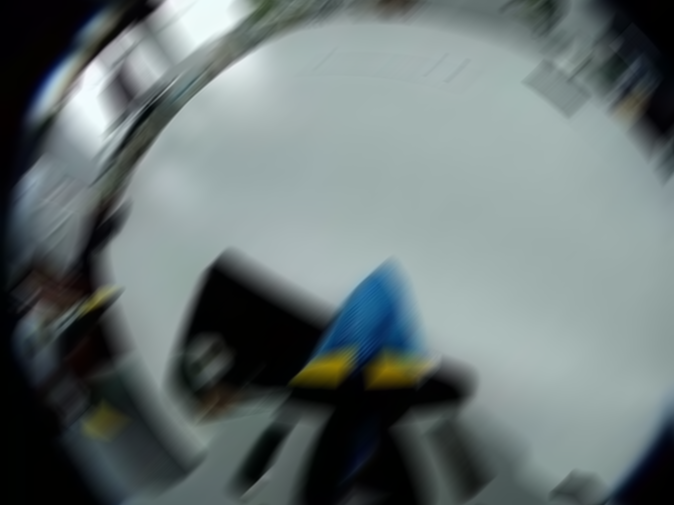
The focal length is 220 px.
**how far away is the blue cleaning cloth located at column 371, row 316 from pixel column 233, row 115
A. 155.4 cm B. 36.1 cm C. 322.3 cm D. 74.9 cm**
B. 36.1 cm

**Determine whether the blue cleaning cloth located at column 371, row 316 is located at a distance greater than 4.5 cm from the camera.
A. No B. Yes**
B. Yes

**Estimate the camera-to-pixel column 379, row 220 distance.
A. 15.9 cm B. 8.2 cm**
A. 15.9 cm

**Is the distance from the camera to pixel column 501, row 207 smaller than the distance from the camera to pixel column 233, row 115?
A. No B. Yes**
B. Yes

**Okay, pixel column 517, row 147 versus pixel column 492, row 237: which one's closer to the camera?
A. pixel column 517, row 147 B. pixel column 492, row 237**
B. pixel column 492, row 237

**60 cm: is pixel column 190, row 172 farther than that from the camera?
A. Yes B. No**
B. No

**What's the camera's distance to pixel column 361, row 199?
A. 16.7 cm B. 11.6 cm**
A. 16.7 cm

